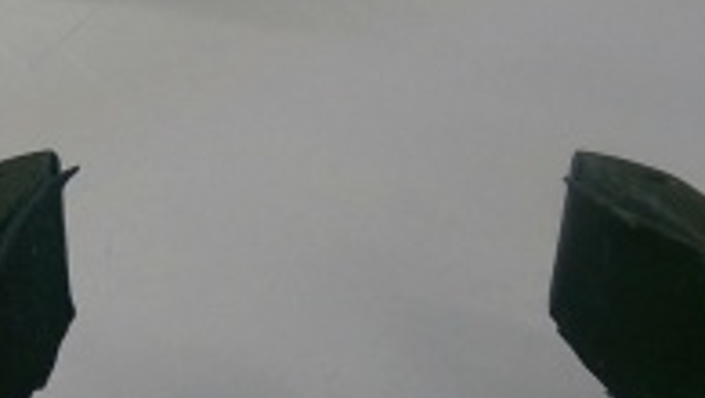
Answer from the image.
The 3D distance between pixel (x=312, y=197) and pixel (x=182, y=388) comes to 0.061m.
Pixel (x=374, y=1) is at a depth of 0.266m.
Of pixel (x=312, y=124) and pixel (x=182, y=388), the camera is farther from pixel (x=312, y=124).
